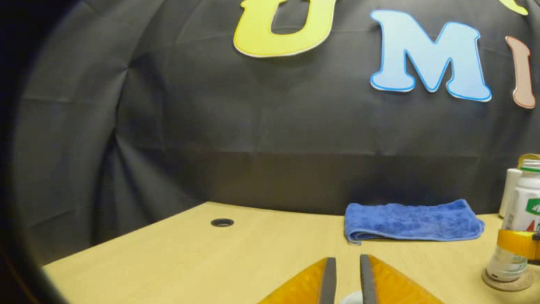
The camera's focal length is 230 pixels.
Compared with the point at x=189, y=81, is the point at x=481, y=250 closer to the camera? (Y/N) Y
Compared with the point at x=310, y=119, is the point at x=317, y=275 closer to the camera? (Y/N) Y
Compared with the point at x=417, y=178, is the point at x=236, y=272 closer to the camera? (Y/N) Y
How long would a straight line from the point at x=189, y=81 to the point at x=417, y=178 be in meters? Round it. 0.79 m
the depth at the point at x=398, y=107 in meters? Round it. 0.51 m
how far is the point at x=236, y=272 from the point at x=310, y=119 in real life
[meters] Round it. 0.46 m
